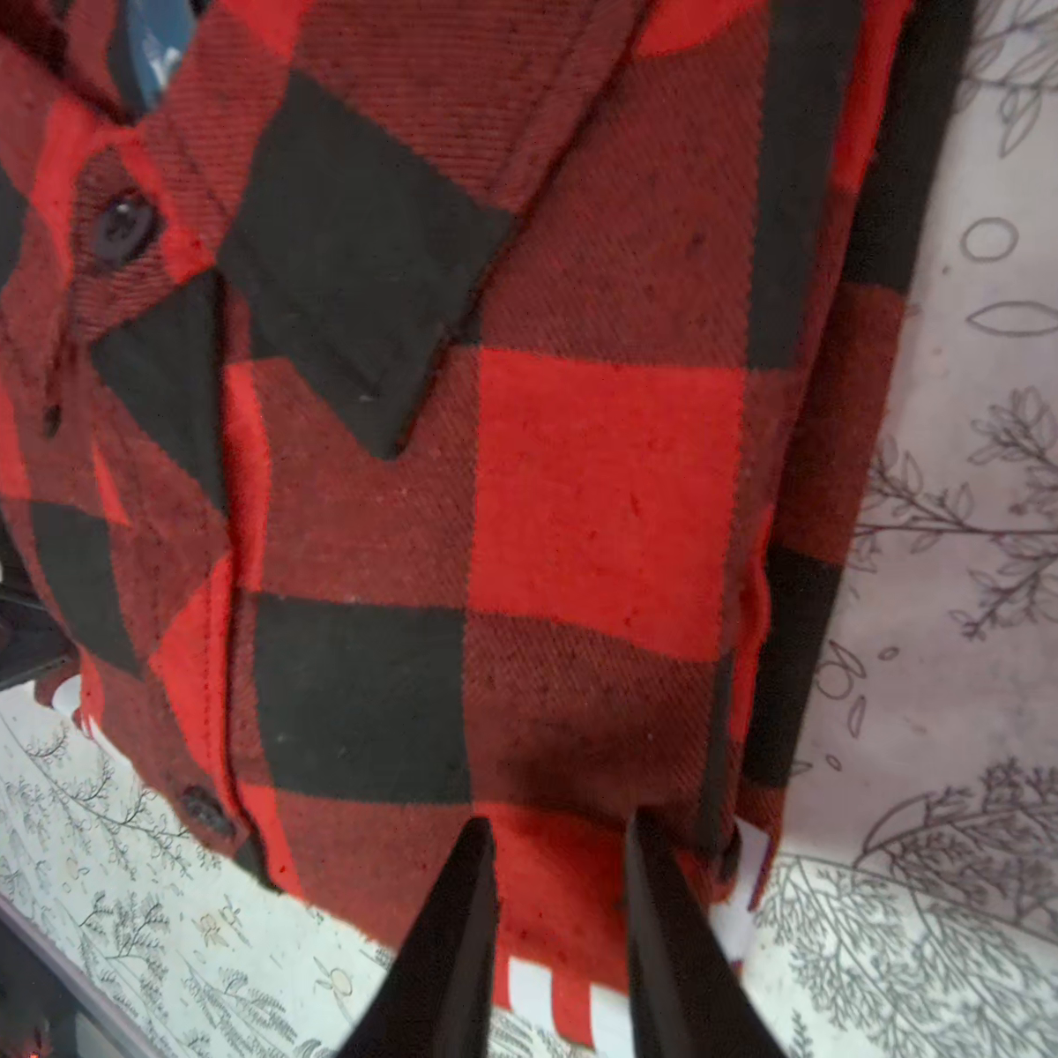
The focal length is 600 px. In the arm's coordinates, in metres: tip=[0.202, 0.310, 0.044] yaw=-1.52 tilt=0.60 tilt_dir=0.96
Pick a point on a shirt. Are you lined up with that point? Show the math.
Shirt: at (408, 328)
Going straight down, the gripper lands at: (572, 834)
Error right in the picture ≈ -0.020 m
Error up in the picture ≈ 0.077 m
Picture right, in the arm's axes = (cos(yaw), sin(yaw)) = (cos(-1.52), sin(-1.52)) = (0.051, -0.999)
Picture up, in the arm's axes = (-sin(yaw), cos(yaw)) = (0.999, 0.051)
Move = error right × picture right + error up × picture up = -0.020 × (0.051, -0.999) + 0.077 × (0.999, 0.051) = (0.076, 0.024) m
Target = tip + move = (0.202, 0.310) + (0.076, 0.024) = (0.278, 0.334) m
Distance to move = √(0.076² + 0.024²) = 0.080 m
Lined up (within 0.02 m)? 0.080 ≥ 0.02, so no
